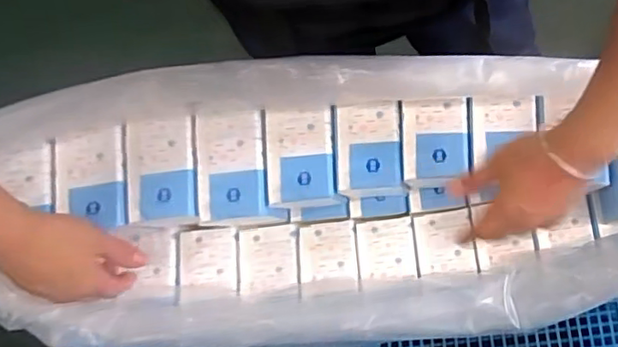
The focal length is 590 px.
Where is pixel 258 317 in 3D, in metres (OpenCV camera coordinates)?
(-0.045, 0.150, 0.663)

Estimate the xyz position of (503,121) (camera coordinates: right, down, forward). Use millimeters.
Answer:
(188, -49, 540)

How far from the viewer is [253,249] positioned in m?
0.680

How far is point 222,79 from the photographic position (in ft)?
1.849

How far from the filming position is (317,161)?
1.917 feet

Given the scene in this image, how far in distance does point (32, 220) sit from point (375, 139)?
0.938 feet

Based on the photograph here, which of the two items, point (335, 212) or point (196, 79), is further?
point (335, 212)

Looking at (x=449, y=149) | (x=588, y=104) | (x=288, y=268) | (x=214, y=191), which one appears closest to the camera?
(x=588, y=104)

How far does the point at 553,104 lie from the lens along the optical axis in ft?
1.765

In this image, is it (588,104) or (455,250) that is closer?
(588,104)

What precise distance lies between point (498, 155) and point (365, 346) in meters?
0.419

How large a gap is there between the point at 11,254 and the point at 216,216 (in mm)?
156

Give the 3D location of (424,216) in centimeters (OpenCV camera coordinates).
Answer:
(12.9, 4.7, 63.7)

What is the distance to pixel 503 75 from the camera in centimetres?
49.9

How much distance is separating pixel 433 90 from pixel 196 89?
0.217m

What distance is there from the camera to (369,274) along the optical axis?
0.644m

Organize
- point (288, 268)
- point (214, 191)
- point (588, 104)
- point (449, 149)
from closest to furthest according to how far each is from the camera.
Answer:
point (588, 104) → point (449, 149) → point (214, 191) → point (288, 268)

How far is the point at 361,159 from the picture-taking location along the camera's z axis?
574 mm

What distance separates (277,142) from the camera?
599 mm

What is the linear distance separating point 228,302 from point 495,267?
28.6 cm

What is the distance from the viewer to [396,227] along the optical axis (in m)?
0.644

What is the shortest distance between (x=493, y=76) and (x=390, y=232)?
0.222 metres
